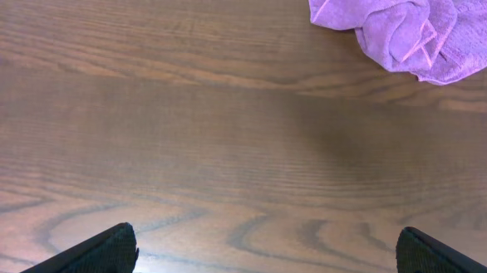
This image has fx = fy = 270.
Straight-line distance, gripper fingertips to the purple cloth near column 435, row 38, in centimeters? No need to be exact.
45
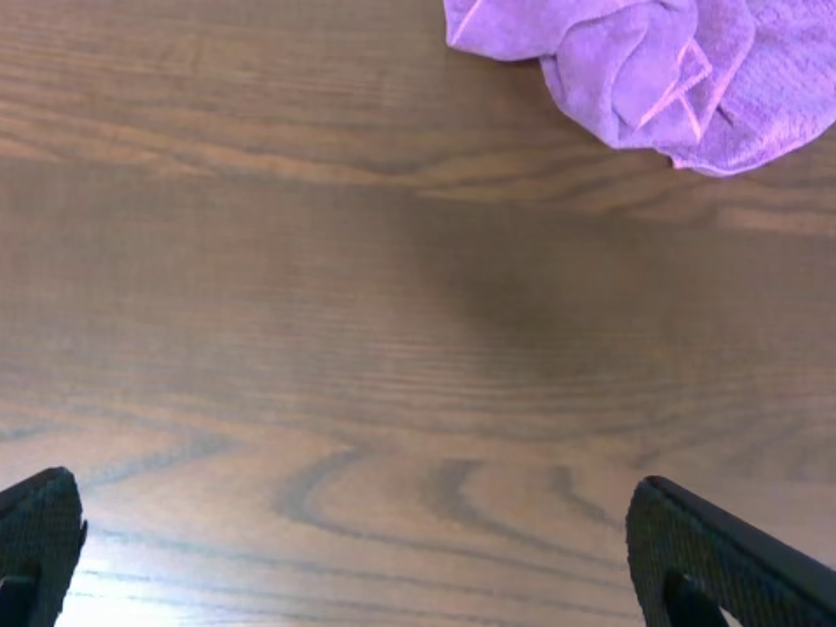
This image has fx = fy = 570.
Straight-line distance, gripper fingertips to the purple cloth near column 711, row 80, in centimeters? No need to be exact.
45
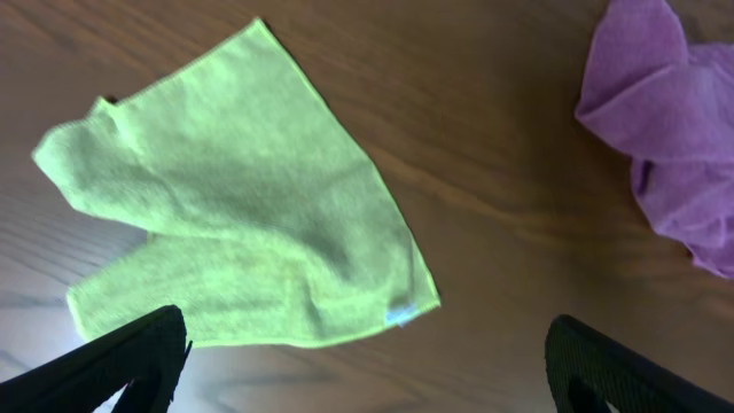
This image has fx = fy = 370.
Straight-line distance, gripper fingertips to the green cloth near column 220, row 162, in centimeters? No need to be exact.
26
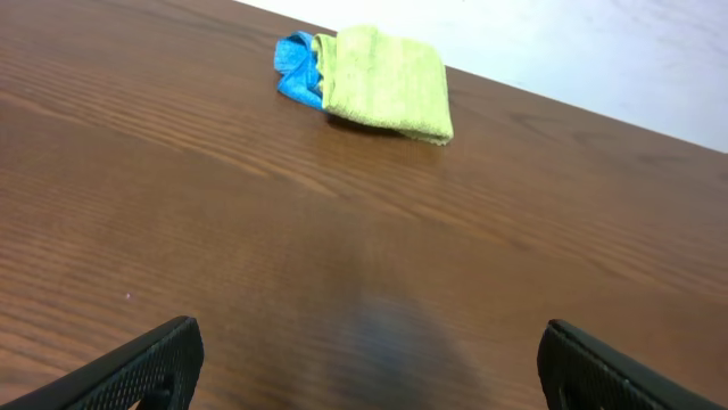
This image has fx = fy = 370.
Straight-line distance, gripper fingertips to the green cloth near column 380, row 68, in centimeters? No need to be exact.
34
